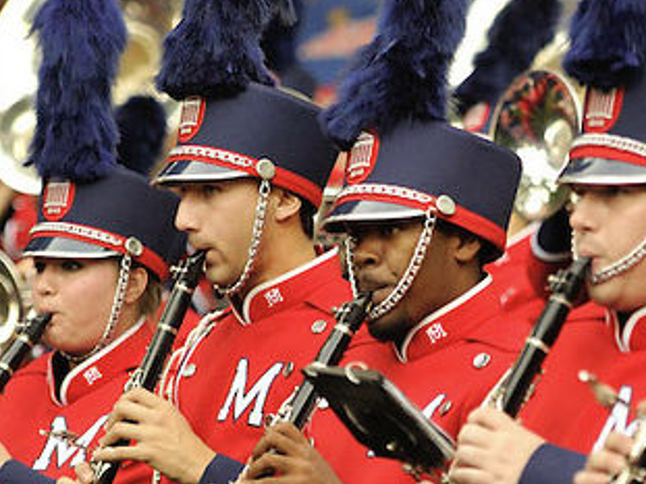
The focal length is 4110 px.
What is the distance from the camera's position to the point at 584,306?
11.5 metres

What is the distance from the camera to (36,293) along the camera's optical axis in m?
14.7

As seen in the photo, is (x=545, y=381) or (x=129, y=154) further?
(x=129, y=154)

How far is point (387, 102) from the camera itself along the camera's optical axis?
12.6m

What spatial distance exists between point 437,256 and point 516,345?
1.95 ft

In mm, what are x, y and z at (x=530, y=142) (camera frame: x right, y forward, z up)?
(763, 15095, 366)

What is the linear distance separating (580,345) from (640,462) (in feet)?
6.91

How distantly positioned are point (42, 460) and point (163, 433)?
6.06 ft

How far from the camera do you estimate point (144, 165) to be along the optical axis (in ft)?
55.0

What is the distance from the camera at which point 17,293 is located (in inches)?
696

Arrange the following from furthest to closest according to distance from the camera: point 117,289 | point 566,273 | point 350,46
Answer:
point 350,46 > point 117,289 > point 566,273

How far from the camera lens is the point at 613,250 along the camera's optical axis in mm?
10369

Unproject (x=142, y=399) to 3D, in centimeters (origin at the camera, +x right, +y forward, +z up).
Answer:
(-54, 1235, -47)

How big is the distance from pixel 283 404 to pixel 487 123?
3.76 m

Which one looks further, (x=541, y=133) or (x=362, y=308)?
(x=541, y=133)

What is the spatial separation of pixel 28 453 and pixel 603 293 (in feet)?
14.3

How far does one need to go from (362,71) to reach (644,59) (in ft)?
7.37

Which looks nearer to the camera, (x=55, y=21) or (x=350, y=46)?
(x=55, y=21)

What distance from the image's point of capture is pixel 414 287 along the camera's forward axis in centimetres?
1207

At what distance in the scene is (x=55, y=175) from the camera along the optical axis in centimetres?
1497

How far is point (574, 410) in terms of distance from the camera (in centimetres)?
1056

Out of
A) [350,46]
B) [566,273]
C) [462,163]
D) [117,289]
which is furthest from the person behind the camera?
[350,46]

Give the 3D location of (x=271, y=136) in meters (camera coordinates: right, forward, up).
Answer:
(-0.17, 13.69, 0.35)
